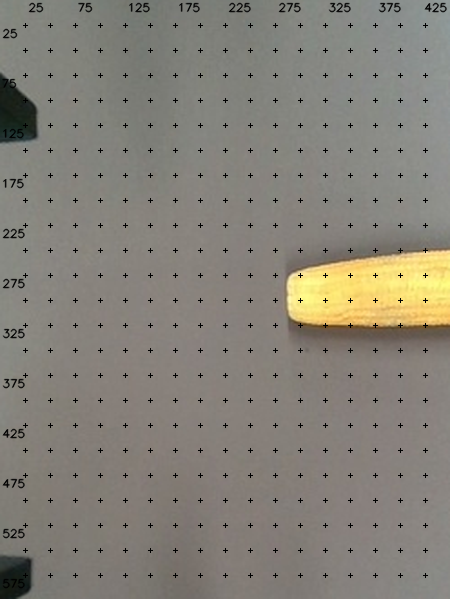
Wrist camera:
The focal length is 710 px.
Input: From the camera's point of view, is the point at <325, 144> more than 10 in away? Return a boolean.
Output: true
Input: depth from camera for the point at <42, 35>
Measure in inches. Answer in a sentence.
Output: It's 25.4 in away.
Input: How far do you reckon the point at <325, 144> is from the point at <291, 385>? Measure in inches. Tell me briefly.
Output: Looks like 7.4 in.
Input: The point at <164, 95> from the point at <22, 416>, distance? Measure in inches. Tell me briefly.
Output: About 11.4 in.
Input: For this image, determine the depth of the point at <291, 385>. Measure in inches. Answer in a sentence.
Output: That's 21.1 in.
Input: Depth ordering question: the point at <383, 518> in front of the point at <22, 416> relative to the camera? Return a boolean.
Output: true
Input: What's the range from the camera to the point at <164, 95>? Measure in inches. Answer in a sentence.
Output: It's 23.7 in away.
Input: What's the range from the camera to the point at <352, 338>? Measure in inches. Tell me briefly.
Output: 20.8 in, roughly.
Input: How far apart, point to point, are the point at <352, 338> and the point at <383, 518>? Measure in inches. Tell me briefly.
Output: Somewhere around 5.4 in.
